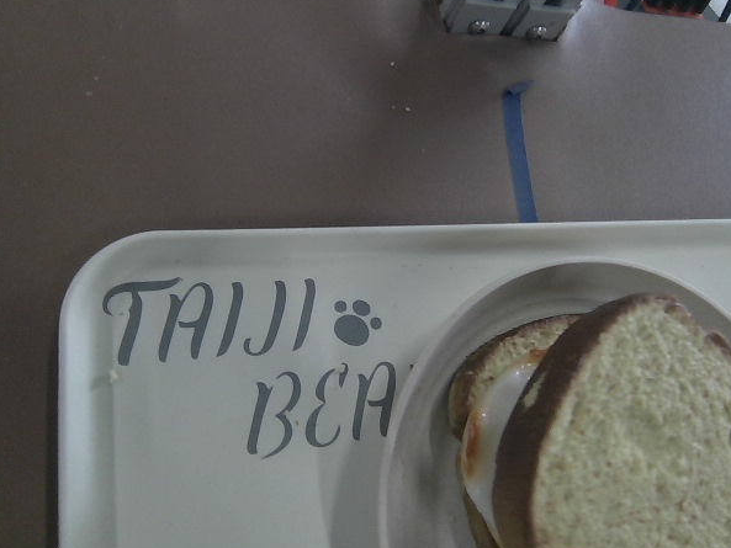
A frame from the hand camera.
how far away is the point at (x=423, y=293) from the camera in this shot
a: 0.26 meters
b: 0.67 meters
c: 0.42 meters
d: 0.16 meters
a
Need depth of the point at (x=184, y=521) from the camera.
a: 2.26 meters
b: 0.47 meters
c: 0.21 meters
d: 1.03 meters
c
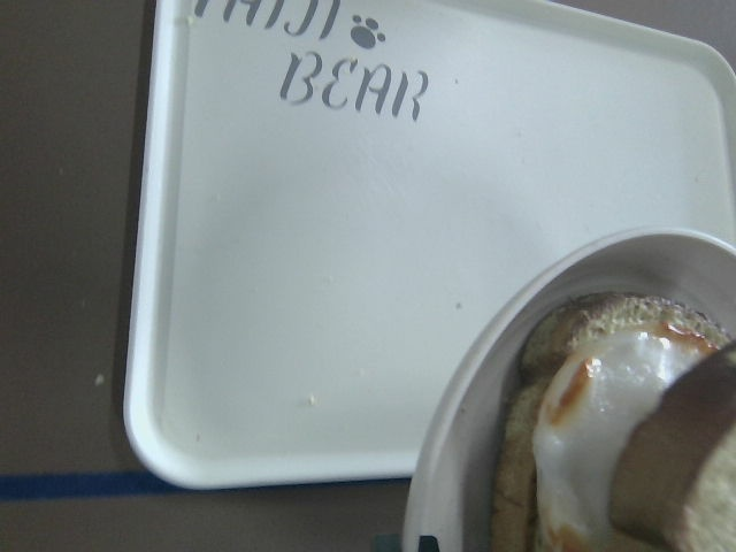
how far away is the point at (x=656, y=285) from the camera in this shot
a: 0.34 meters
b: 0.21 meters
b
Need depth of the point at (x=605, y=207) from the camera.
a: 0.33 meters
b: 1.29 meters
c: 2.57 meters
d: 0.65 meters
a
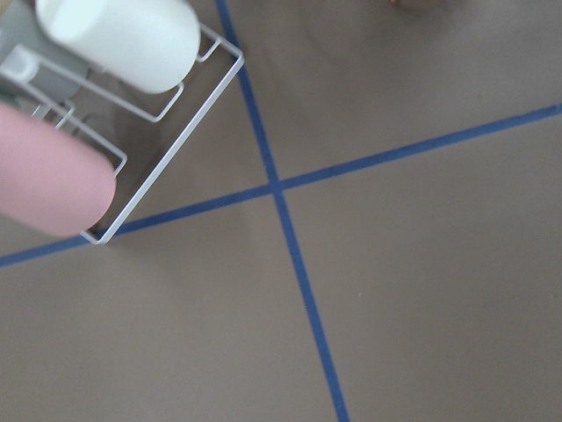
how far away is the point at (x=236, y=292) from the camera in this shot
a: 0.36 meters
b: 0.23 meters
a
Need depth of the point at (x=258, y=45) from the camera.
a: 0.24 meters
b: 0.37 meters
b
